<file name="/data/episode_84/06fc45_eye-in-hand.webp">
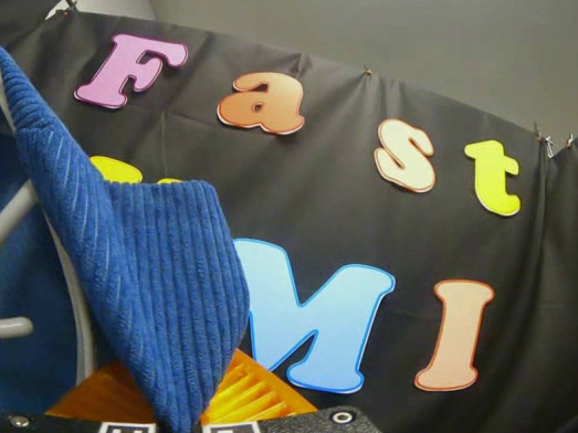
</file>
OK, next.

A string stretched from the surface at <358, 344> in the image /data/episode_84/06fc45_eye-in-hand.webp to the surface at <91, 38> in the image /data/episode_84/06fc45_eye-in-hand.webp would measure 1.222 meters.
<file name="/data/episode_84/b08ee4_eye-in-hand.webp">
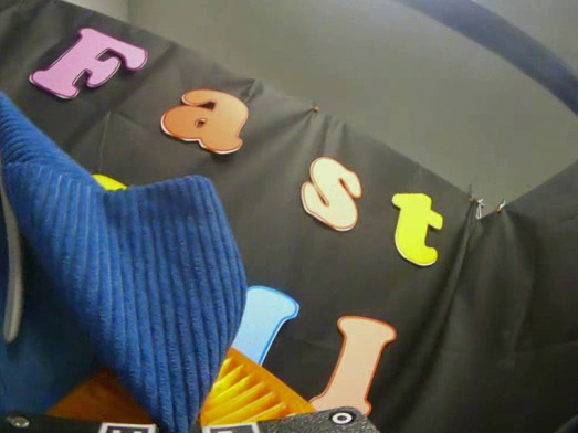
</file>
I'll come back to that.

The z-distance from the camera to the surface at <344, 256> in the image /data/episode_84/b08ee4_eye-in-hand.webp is 0.889 meters.
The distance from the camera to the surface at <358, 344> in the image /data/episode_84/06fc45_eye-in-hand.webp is 0.665 meters.
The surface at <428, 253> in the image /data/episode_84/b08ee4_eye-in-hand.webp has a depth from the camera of 0.987 meters.
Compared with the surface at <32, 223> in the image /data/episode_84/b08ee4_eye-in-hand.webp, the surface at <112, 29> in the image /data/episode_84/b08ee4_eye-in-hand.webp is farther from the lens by 0.801 meters.
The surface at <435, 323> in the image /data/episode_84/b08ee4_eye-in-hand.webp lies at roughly 0.888 meters from the camera.
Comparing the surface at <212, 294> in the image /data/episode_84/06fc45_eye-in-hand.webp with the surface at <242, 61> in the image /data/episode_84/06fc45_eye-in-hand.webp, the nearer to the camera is the surface at <212, 294> in the image /data/episode_84/06fc45_eye-in-hand.webp.
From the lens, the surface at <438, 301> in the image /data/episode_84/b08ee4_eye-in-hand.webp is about 0.924 meters away.
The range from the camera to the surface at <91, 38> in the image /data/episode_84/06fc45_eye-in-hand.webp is 0.874 meters.
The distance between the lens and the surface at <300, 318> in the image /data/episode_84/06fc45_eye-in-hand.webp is 0.666 meters.
